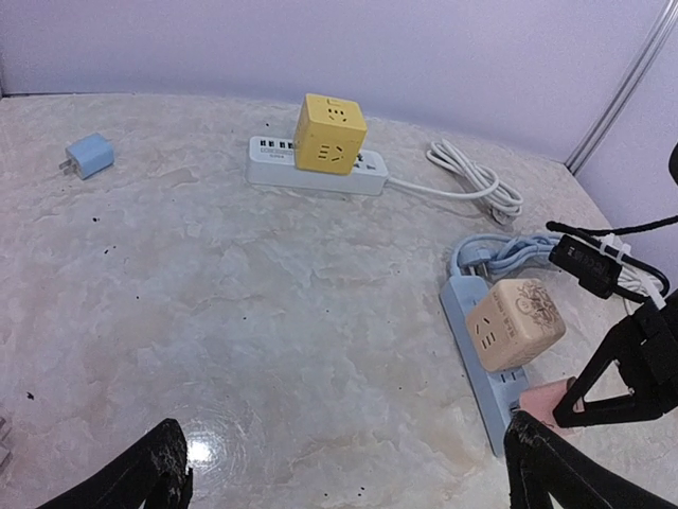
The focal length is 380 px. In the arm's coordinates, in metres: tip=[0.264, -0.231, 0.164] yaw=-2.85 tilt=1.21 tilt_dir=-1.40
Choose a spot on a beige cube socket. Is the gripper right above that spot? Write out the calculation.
Beige cube socket: pixel (516, 322)
Spot straight below the gripper: (271, 492)
Gap right in the image ≈ 0.159 m
Gap up in the image ≈ 0.106 m
Image right, in the arm's axes = (cos(yaw), sin(yaw)) = (cos(-2.85), sin(-2.85)) = (-0.958, -0.287)
Image up, in the arm's axes = (-sin(yaw), cos(yaw)) = (0.287, -0.958)
Move = gap right · image right + gap up · image up = 0.159 · (-0.958, -0.287) + 0.106 · (0.287, -0.958) = (-0.122, -0.147) m
New position = tip + move = (0.264, -0.231) + (-0.122, -0.147) = (0.142, -0.378) m
Length of the move = √((-0.122)² + (-0.147)²) = 0.191 m
Lined up (within 0.02 m)? 0.191 ≥ 0.02, so no
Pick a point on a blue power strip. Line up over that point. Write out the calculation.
Blue power strip: pixel (498, 391)
Spot straight below the gripper: (271, 492)
Gap right in the image ≈ 0.174 m
Gap up in the image ≈ 0.074 m
Image right, in the arm's axes = (cos(yaw), sin(yaw)) = (cos(-2.85), sin(-2.85)) = (-0.958, -0.287)
Image up, in the arm's axes = (-sin(yaw), cos(yaw)) = (0.287, -0.958)
Move = gap right · image right + gap up · image up = 0.174 · (-0.958, -0.287) + 0.074 · (0.287, -0.958) = (-0.145, -0.121) m
New position = tip + move = (0.264, -0.231) + (-0.145, -0.121) = (0.119, -0.352) m
Length of the move = √((-0.145)² + (-0.121)²) = 0.189 m
Lined up to begin with (within 0.02 m)? 0.189 ≥ 0.02, so no
